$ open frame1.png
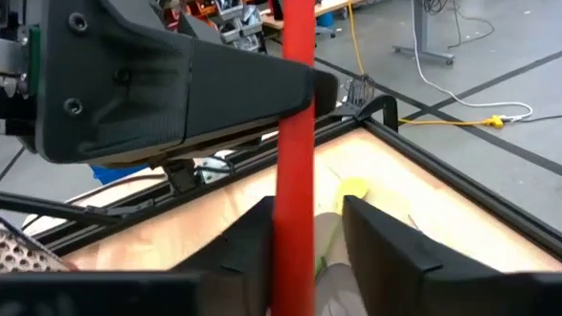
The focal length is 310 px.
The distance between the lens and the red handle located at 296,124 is 8.9 cm.
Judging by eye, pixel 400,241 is 7.1 cm from the camera.
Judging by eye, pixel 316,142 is 62.2 cm from the camera.
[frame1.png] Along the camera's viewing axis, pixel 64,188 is 235.8 cm out.
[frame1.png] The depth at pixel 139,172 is 68.4 cm.
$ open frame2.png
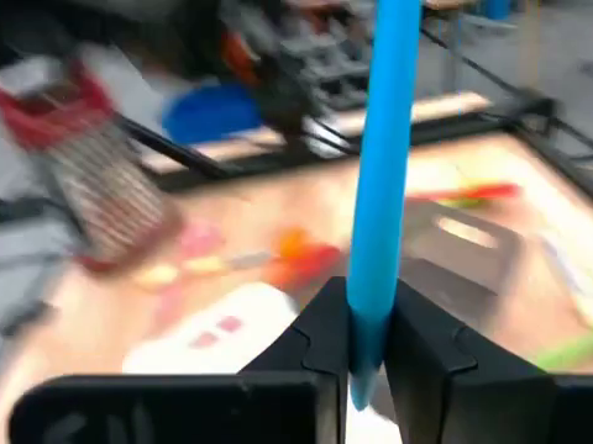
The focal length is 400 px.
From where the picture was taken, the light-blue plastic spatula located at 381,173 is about 6.8 cm away.
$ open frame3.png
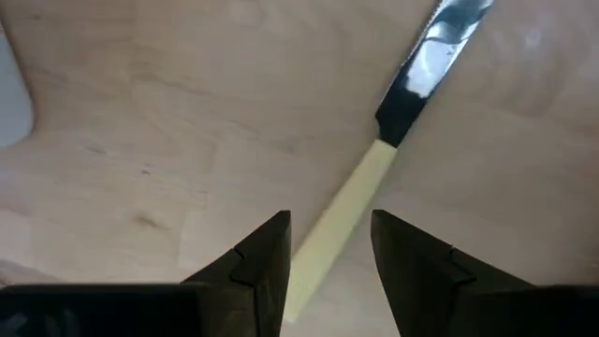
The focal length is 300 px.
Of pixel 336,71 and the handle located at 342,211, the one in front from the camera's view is pixel 336,71.
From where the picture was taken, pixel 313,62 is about 12.4 cm away.
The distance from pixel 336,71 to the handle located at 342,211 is 6.6 cm.
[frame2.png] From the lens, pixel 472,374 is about 5.5 cm away.
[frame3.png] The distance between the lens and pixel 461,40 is 11.2 cm.
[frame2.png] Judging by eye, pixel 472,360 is 5.9 cm from the camera.
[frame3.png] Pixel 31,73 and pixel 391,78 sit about 17.0 cm from each other.
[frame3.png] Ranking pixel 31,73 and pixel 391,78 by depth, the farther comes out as pixel 31,73.
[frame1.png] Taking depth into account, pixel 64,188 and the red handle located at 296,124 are 283.4 cm apart.
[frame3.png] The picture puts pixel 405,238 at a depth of 8.0 cm.
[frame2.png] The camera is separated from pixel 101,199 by 52.8 cm.
